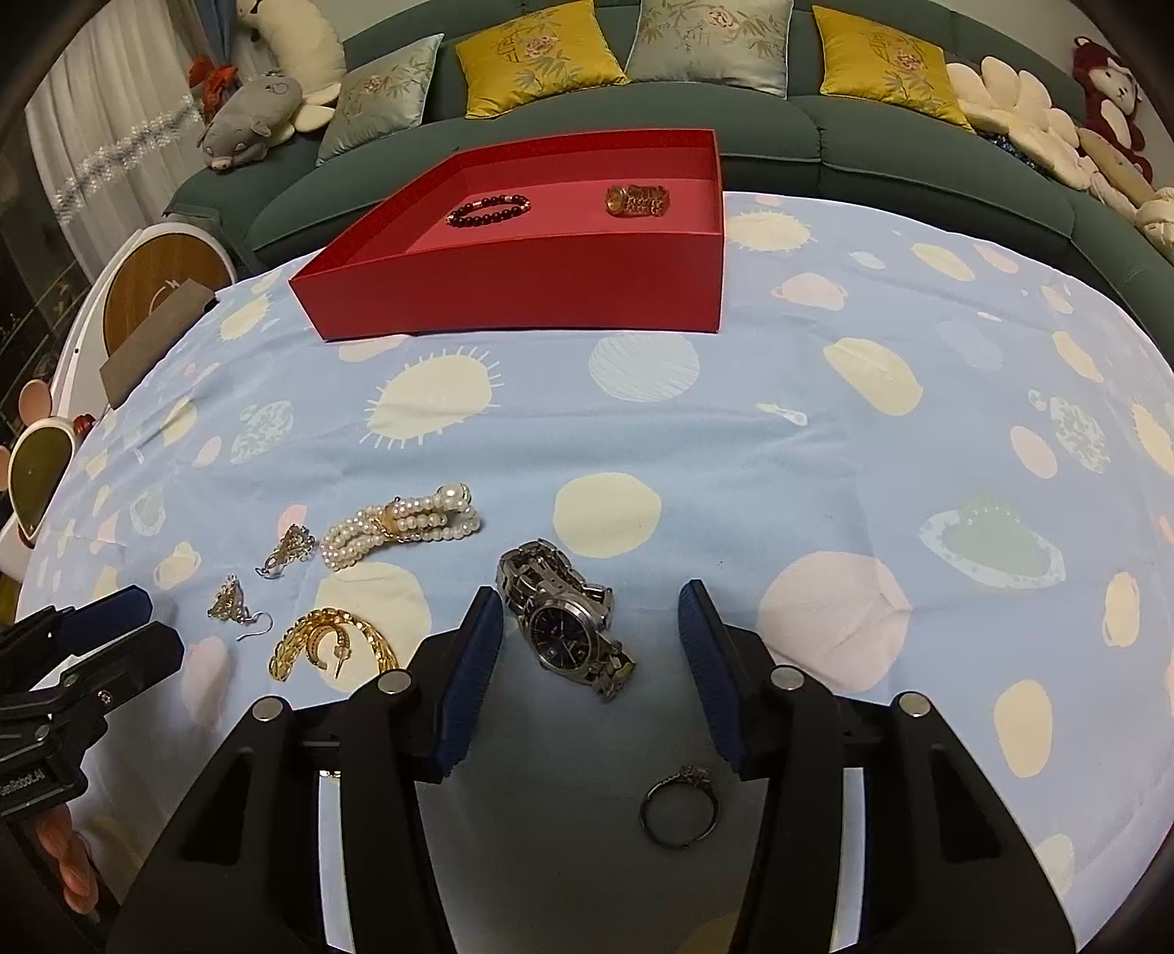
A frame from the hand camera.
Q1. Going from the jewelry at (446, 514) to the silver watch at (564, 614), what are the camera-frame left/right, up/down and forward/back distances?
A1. 43 millimetres to the right, 23 millimetres down, 37 millimetres back.

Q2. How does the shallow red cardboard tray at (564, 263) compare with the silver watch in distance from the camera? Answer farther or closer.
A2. Farther.

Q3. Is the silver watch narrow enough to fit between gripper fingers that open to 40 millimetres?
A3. Yes.

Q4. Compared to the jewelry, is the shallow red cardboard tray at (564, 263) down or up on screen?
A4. Up.

